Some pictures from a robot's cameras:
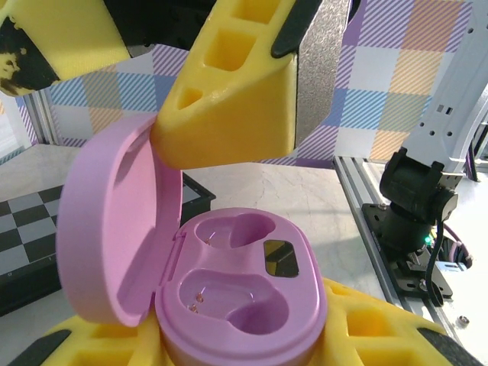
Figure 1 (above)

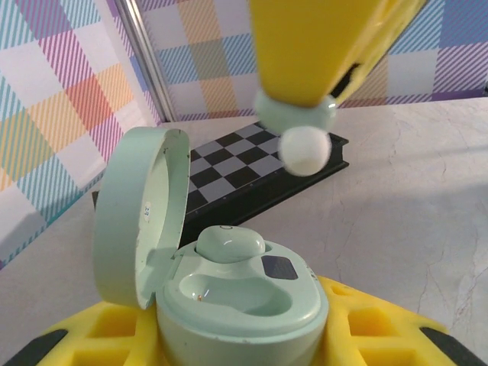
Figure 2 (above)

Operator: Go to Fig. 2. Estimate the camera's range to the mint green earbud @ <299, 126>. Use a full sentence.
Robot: Relative to the camera, the mint green earbud @ <299, 126> sits at a depth of 0.074 metres.
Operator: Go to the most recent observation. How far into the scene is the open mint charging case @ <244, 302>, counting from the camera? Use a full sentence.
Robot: The open mint charging case @ <244, 302> is at a depth of 0.065 metres.
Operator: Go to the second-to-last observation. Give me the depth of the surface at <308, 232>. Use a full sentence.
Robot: Looking through the camera, the surface at <308, 232> is about 0.485 metres away.
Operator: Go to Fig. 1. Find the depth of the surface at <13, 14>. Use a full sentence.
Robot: The surface at <13, 14> is at a depth of 0.099 metres.
